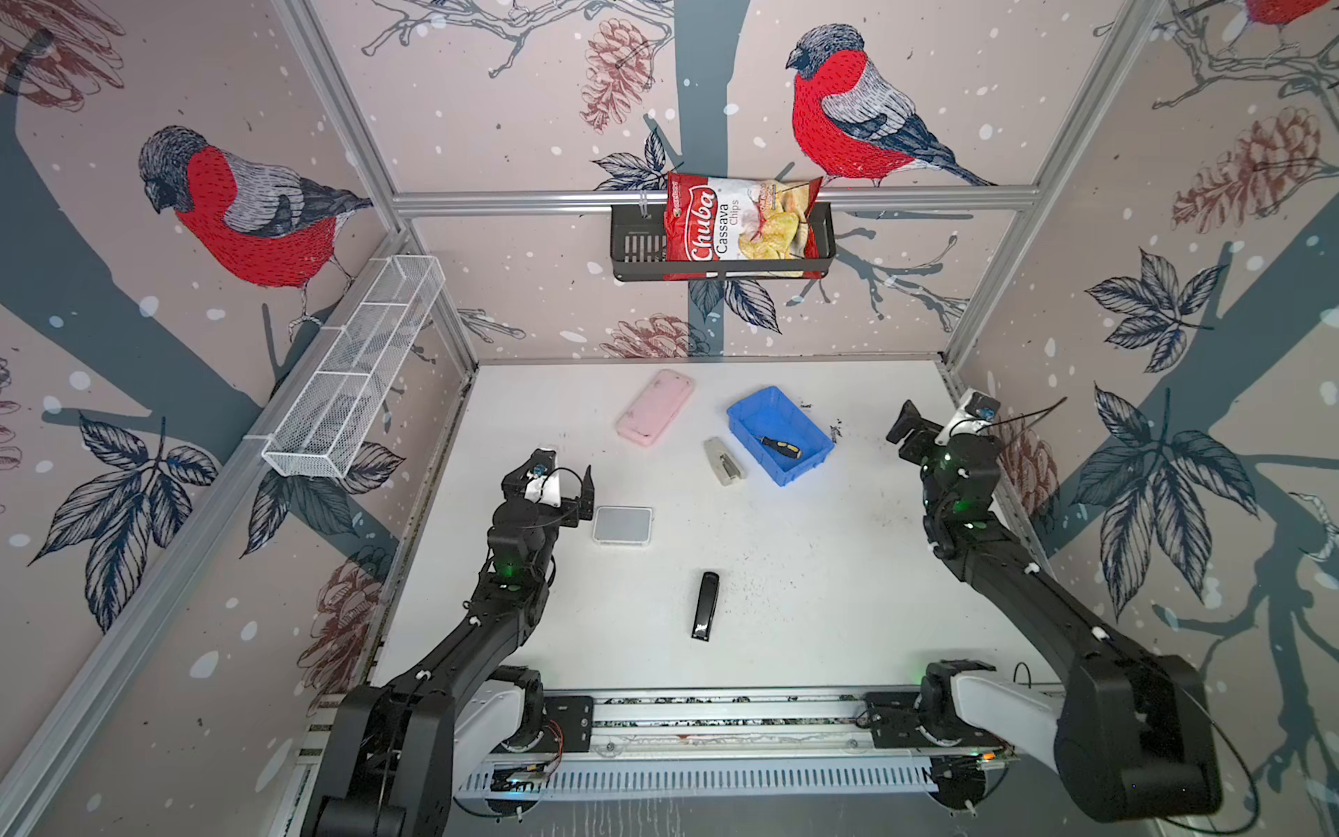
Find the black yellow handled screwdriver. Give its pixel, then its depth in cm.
(790, 450), 103.7 cm
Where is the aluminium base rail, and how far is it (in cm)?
(829, 724), 75.8 cm
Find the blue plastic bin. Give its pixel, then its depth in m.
(769, 413), 1.123 m
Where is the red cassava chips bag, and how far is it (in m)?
(710, 217), 0.890 m
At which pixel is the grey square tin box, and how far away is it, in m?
(613, 526), 0.942 m
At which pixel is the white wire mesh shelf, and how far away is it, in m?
(329, 420), 0.725 m
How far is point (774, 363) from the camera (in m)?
1.258
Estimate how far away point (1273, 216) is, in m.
0.571
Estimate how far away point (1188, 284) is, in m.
0.671
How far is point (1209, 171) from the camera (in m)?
0.641
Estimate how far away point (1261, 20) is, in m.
0.584
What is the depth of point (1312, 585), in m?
0.549
